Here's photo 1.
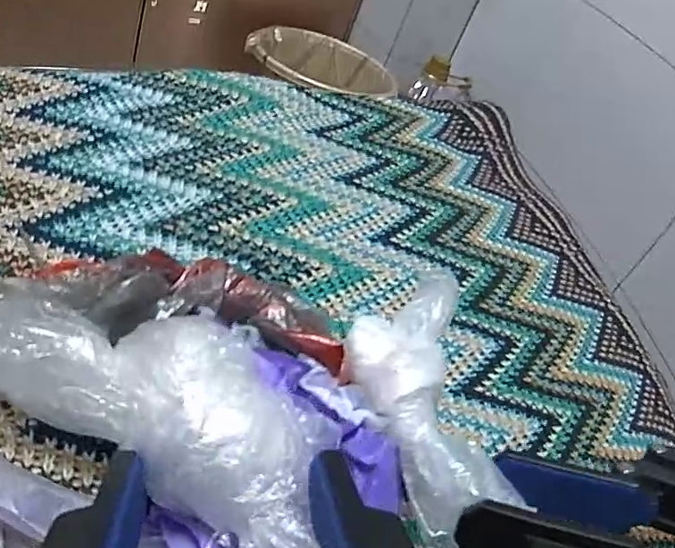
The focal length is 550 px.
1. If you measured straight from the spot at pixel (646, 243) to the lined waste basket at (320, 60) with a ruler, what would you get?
698 mm
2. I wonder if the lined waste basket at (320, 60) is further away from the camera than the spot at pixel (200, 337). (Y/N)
Y
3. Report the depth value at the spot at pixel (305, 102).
331 mm
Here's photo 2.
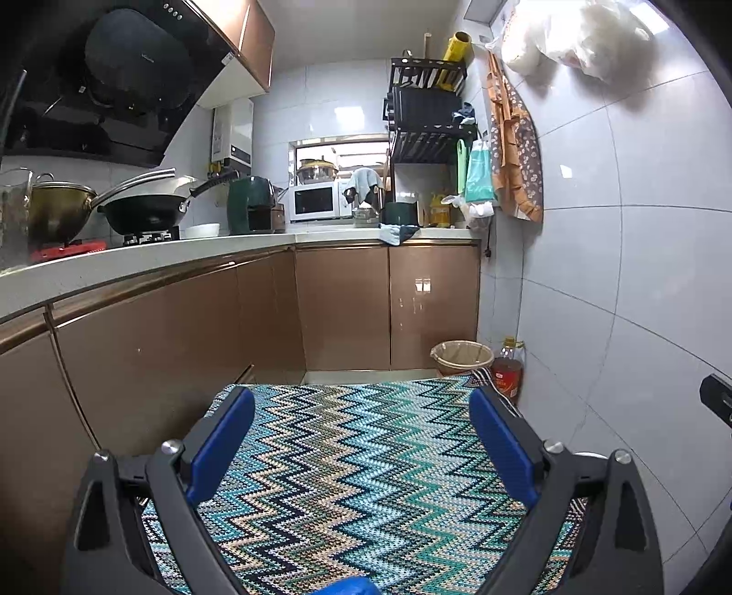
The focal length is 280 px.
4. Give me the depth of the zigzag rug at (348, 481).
339 mm
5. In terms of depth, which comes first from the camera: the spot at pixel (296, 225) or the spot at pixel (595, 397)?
the spot at pixel (595, 397)
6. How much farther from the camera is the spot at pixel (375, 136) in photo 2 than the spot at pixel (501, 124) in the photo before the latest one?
1300 mm
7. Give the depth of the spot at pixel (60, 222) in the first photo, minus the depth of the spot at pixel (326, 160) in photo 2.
-1573 mm
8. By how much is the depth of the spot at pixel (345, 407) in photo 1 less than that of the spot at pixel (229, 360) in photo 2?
528 mm
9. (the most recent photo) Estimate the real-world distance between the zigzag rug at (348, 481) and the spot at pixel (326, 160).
1927 mm
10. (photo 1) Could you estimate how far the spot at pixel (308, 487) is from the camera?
111 mm
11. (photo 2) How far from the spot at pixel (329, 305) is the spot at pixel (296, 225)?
761 mm
